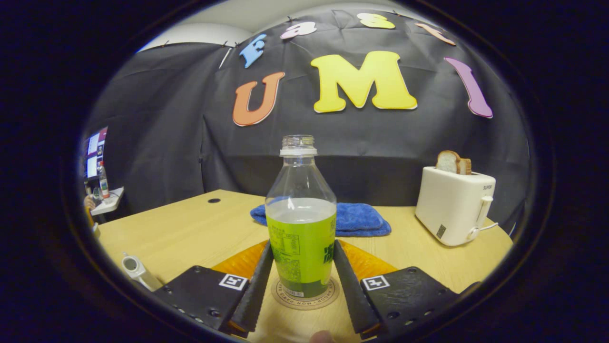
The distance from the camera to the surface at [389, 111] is 38.0 cm.
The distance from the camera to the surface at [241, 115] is 67.4 cm.
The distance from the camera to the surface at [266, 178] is 62.5 cm.
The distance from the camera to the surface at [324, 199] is 10.5 cm.
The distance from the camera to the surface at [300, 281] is 10.1 cm.
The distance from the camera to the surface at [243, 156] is 66.2 cm.
